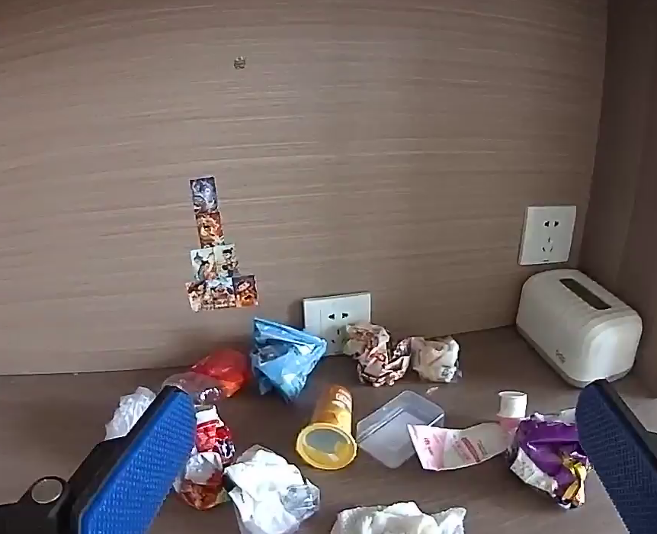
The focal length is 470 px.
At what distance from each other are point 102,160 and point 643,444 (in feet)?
1.740

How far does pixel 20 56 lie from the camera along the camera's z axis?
40.2 cm

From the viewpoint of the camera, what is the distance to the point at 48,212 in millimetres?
481

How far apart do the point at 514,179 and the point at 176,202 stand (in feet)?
1.365

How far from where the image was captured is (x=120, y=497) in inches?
3.00

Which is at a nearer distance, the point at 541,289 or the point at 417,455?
the point at 417,455

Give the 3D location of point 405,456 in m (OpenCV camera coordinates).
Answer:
(0.074, 0.190, 0.440)

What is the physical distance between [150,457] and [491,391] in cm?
50.7

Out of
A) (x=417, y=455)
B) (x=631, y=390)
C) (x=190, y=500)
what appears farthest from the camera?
(x=631, y=390)

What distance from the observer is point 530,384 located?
528mm

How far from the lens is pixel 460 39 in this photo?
1.577ft

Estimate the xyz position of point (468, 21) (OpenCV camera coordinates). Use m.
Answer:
(0.155, -0.285, 0.473)

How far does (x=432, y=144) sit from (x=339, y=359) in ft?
0.963

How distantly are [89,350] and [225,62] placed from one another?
0.398 m

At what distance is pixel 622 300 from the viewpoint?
1.769ft

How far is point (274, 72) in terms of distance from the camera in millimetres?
467

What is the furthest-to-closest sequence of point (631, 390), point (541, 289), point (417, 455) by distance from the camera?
point (541, 289)
point (631, 390)
point (417, 455)

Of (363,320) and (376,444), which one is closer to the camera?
(376,444)

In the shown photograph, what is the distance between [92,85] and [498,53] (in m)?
0.467

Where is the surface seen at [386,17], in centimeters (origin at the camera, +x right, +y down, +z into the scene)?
(5.7, -27.3, 46.0)

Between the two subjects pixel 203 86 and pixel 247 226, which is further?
pixel 247 226

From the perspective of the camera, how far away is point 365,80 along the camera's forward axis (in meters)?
0.486

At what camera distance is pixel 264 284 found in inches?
22.23
